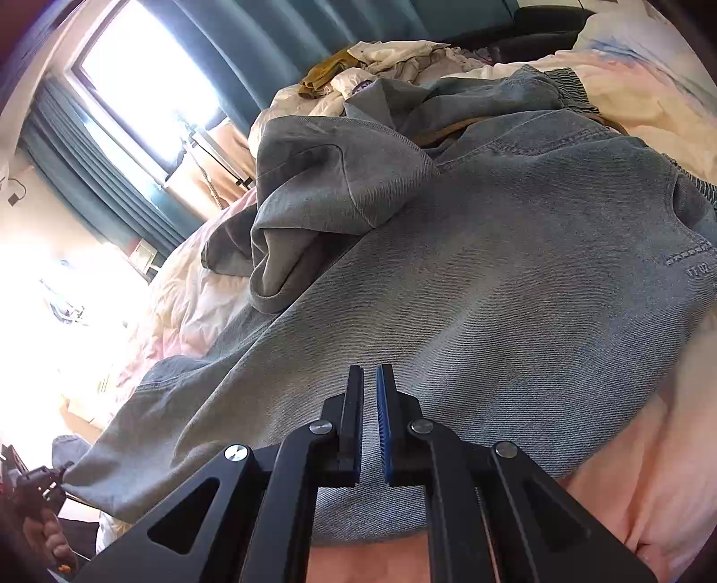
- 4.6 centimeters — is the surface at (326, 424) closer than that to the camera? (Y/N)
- N
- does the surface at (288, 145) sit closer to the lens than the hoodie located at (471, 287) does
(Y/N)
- N
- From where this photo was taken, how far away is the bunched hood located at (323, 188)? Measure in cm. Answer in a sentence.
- Along the camera's viewing axis, the bunched hood located at (323, 188) is 20.9 centimeters out.
